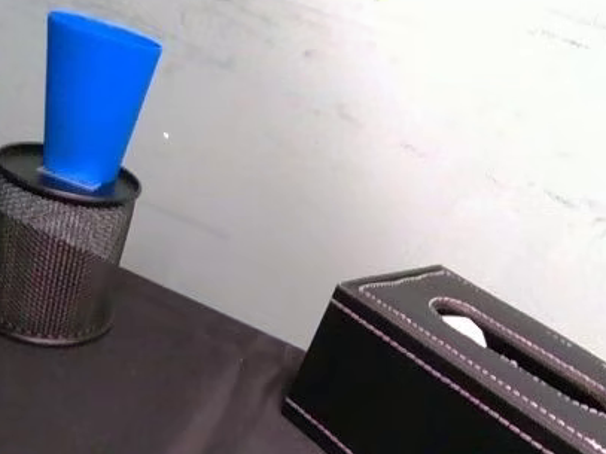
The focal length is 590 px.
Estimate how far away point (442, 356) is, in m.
0.284
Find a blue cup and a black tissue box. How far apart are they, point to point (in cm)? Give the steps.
Blue cup: at (100, 69), depth ~ 30.1 cm
Black tissue box: at (547, 453), depth ~ 25.6 cm
Offset in the image plane ~ 27.9 cm
Depth offset = 30.1 - 25.6 = 4.5 cm
Total distance = sqrt(offset in the image plane**2 + depth offset**2) = sqrt(27.9**2 + 4.5**2) = 28.3 cm
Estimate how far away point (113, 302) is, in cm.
41.9
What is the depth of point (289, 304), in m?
0.720
